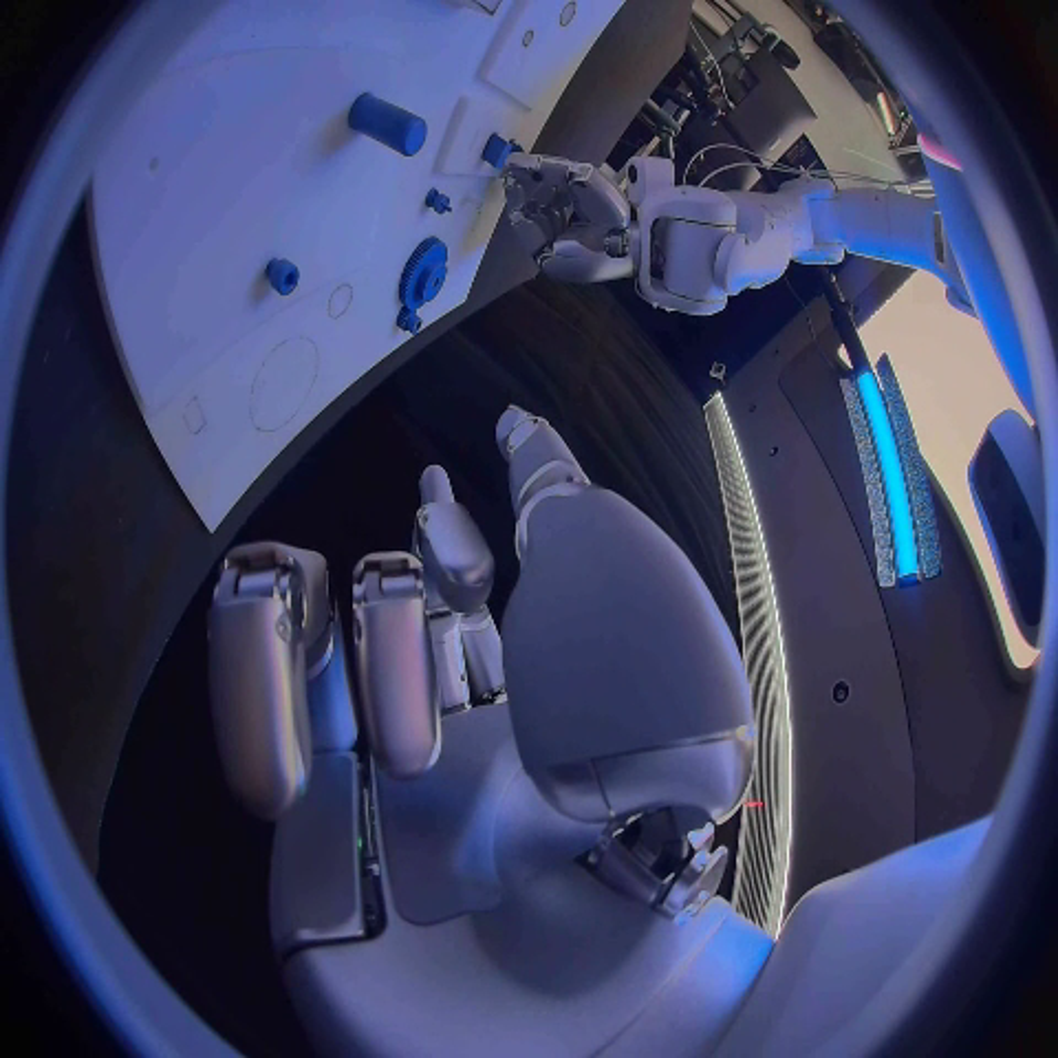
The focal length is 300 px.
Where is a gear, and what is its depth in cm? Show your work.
Location: (422, 274)
Edge pixels: (399, 324), (441, 241)
Size in the image = sqrt((441 - 399)**2 + (324 - 241)**2) = 93 px
Physical size ~ 7.5 cm
Distance from the camera = focal length * physical size / size in the image = 300 * 7.5 / 93 = 24.2 cm
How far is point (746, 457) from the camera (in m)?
2.100
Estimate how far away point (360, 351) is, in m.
0.231
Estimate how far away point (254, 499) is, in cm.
19.4
